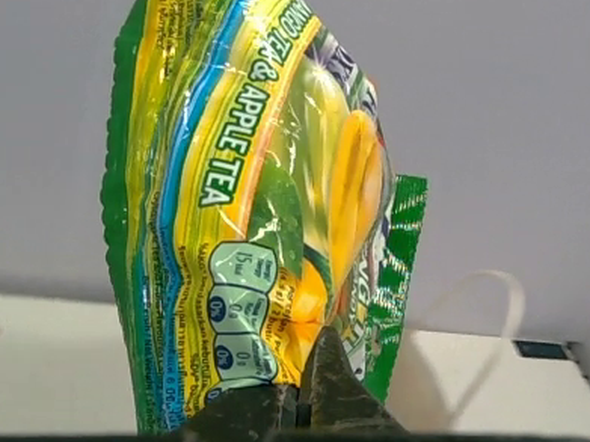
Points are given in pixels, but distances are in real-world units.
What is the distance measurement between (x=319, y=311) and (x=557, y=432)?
0.802 m

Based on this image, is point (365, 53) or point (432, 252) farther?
point (432, 252)

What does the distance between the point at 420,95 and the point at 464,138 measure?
7.9 centimetres

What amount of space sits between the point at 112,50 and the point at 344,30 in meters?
0.192

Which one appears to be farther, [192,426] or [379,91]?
[379,91]

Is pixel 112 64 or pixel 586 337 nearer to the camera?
pixel 112 64

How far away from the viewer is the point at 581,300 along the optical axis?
0.871 m

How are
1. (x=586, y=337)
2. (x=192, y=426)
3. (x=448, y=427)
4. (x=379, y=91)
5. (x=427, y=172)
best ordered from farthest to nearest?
(x=586, y=337), (x=448, y=427), (x=427, y=172), (x=379, y=91), (x=192, y=426)

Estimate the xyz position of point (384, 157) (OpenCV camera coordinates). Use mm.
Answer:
(23, -16, 152)

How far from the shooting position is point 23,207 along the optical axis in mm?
583

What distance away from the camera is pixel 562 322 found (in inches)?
35.48

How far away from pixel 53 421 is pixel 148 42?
522 millimetres

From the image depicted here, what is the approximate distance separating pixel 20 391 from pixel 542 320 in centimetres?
72.0

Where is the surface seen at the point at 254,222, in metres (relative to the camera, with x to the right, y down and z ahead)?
(-0.007, 0.000, 0.109)

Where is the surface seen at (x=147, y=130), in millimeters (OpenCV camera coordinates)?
(-28, -17, 117)

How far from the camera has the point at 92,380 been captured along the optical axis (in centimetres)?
59.8

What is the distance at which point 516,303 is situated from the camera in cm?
80.3

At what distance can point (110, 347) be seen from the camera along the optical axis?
25.00 inches

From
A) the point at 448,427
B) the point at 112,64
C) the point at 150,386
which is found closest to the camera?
the point at 150,386

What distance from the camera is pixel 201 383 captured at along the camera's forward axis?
0.101 metres

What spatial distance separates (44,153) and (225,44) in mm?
478

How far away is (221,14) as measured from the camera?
0.122 meters

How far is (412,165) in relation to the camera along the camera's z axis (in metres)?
0.634
